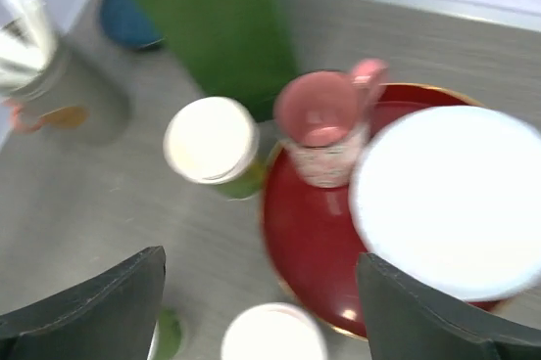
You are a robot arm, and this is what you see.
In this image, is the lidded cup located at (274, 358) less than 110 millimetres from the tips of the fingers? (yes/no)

No.

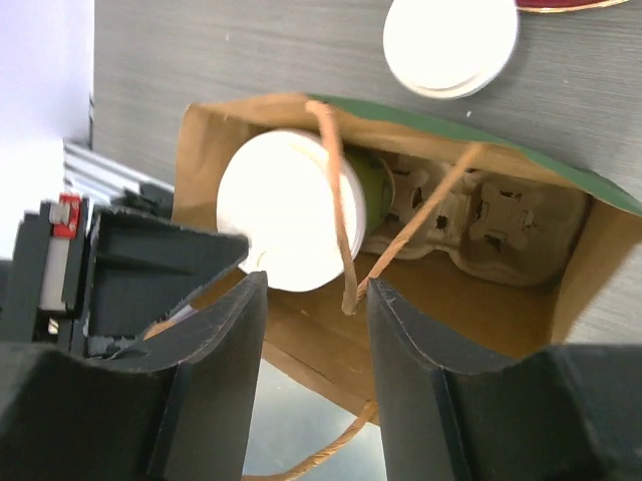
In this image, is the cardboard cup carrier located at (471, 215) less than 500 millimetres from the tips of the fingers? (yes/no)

Yes.

